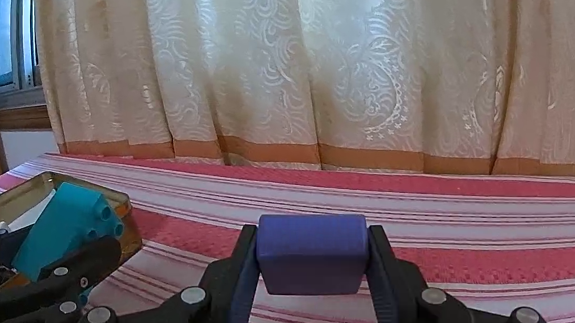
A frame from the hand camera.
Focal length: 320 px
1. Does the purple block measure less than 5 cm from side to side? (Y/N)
Y
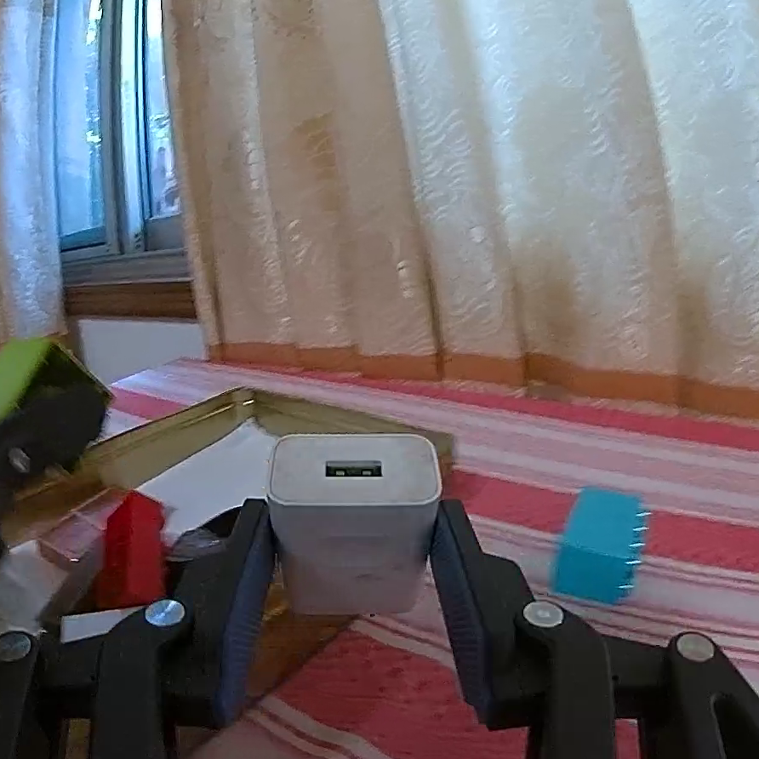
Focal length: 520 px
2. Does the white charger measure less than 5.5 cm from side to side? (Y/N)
Y
